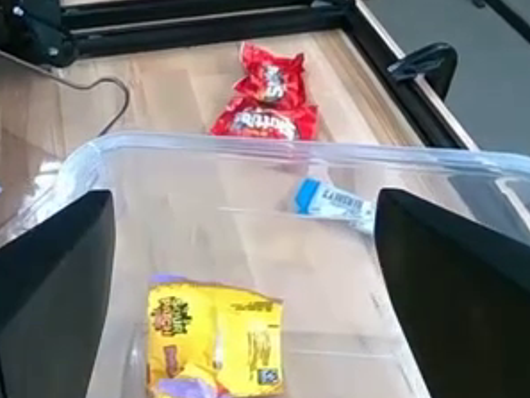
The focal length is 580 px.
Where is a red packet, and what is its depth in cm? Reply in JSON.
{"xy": [272, 84], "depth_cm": 54.3}
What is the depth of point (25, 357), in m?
0.065
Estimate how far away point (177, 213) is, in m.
0.449
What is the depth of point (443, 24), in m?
2.215
